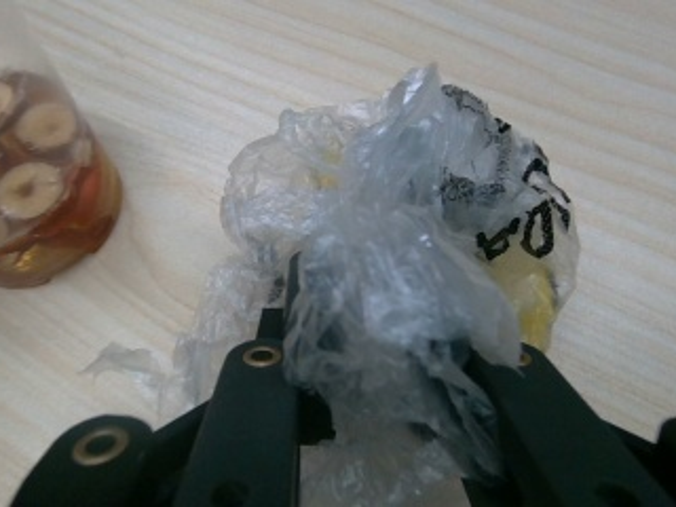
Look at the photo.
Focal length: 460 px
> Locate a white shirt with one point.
The camera can't see the white shirt from here.
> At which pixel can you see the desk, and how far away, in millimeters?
column 674, row 127, 145 millimeters
